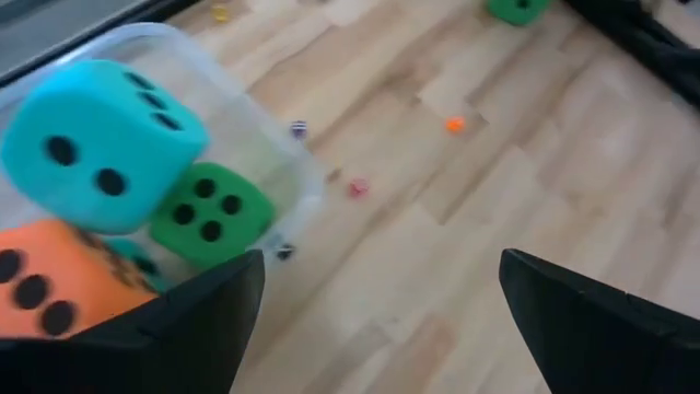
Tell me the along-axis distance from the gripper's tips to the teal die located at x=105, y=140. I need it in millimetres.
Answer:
87 millimetres
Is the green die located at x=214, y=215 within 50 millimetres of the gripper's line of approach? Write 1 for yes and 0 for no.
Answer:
0
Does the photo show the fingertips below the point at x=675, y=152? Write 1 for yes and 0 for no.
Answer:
1
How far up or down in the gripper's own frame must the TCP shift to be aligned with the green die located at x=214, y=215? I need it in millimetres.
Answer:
50 millimetres down
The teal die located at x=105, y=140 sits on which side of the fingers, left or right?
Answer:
Left
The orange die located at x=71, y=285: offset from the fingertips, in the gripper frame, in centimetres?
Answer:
15.3 centimetres to the left; 4.6 centimetres down; 5.5 centimetres forward
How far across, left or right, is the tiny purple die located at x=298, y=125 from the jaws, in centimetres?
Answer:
7.3 centimetres to the left
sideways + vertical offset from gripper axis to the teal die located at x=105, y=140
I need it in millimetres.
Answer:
141 millimetres to the left; 22 millimetres up
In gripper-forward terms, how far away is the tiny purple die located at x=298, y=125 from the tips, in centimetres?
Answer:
30.3 centimetres
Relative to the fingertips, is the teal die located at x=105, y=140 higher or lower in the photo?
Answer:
Higher
